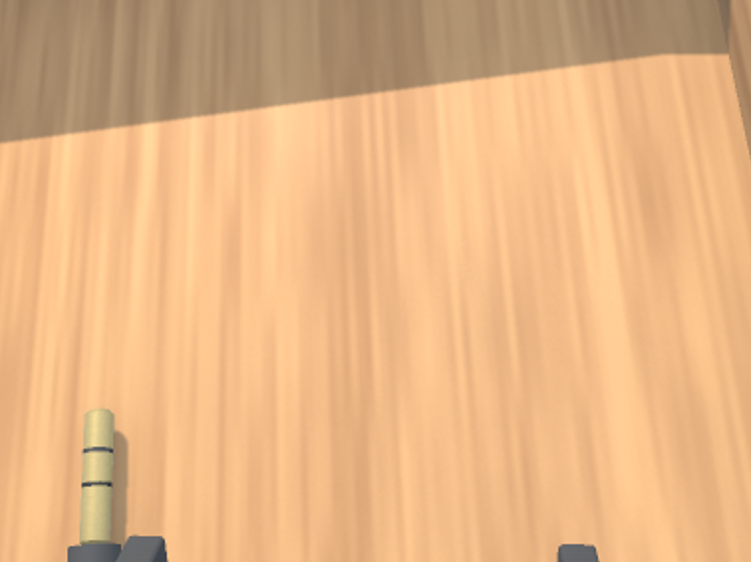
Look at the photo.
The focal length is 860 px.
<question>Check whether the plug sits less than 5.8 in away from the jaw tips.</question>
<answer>Yes.</answer>
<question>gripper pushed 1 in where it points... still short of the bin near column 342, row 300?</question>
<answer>Yes.</answer>
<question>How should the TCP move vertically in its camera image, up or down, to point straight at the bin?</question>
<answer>Up.</answer>
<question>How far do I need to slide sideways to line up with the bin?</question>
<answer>Left: 0.4 in.</answer>
